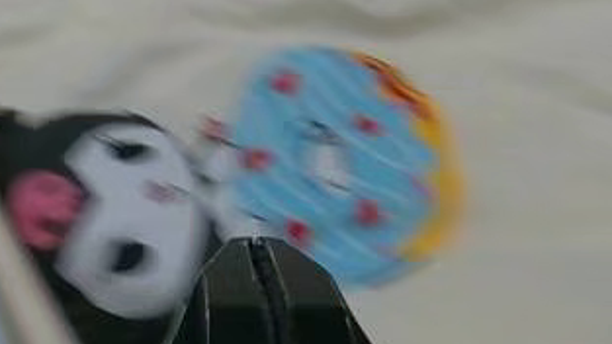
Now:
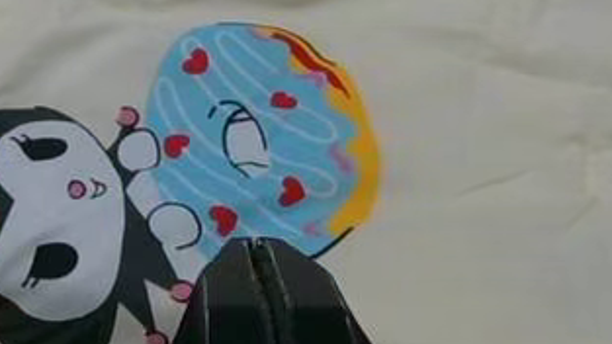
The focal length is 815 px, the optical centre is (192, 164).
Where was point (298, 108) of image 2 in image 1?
[381, 134]
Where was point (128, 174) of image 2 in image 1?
[209, 184]
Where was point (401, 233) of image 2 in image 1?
[475, 264]
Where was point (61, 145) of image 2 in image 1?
[148, 151]
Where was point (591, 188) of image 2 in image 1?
out of view
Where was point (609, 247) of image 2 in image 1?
out of view
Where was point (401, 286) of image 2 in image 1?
[470, 316]
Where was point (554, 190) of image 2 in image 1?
out of view
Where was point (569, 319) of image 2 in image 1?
out of view
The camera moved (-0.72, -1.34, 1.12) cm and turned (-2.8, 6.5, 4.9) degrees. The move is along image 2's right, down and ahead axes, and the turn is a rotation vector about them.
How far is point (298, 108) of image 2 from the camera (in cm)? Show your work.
Same point in image 1: (381, 134)
Lens distortion: small
With the camera's turn undone = (381, 134) rotated by (2.8, -6.5, -4.9) degrees = (281, 83)
Shift in y = 83 − 108 = -25 px
Pixels from centre = 83 − 164 = -81 px
Depth = (focal length × move down − pixels from centre × move ahead) ÷ shift = (815 × (-1.34) − (-81) × 1.12) ÷ (-25) = (-1092.1 − (-90.72)) ÷ (-25) = -1001.38 ÷ (-25) = 40.1 cm
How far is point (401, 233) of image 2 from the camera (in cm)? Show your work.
Same point in image 1: (475, 264)
Lens distortion: small
With the camera's turn undone = (475, 264) rotated by (2.8, -6.5, -4.9) degrees = (380, 201)
Shift in y = 201 − 233 = -32 px
Pixels from centre = 201 − 164 = 37 px
Depth = (focal length × move down − pixels from centre × move ahead) ÷ shift = (815 × (-1.34) − 37 × 1.12) ÷ (-32) = (-1092.1 − 41.44) ÷ (-32) = -1133.54 ÷ (-32) = 35.4 cm
